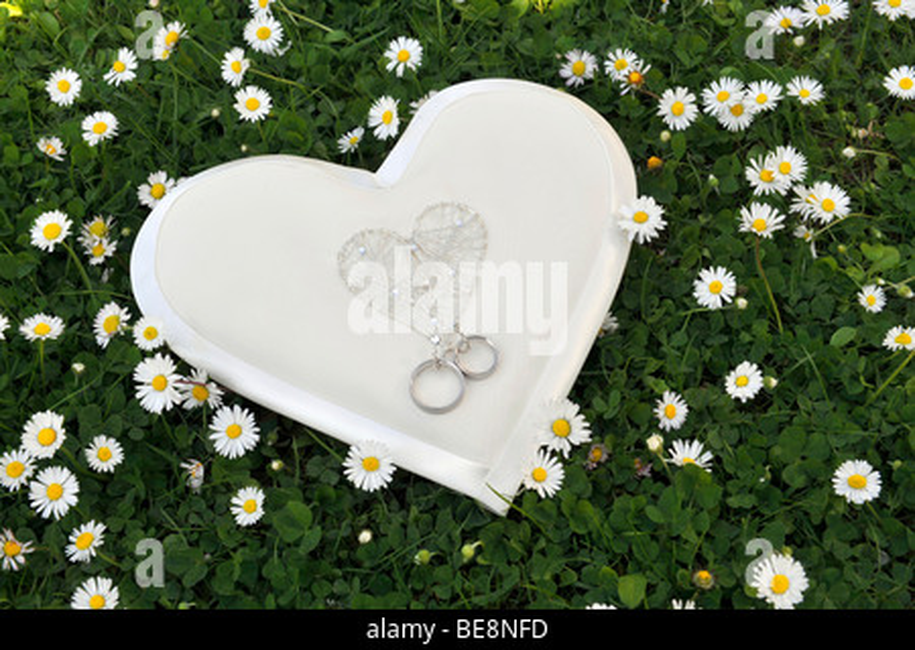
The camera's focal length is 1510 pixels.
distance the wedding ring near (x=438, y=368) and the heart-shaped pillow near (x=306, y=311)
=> 55 millimeters or so.
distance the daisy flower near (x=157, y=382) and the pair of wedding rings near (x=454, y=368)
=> 116 millimeters or so.
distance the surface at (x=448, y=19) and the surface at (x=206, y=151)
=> 125 millimeters or so.
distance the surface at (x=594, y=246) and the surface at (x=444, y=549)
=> 128 millimeters or so.
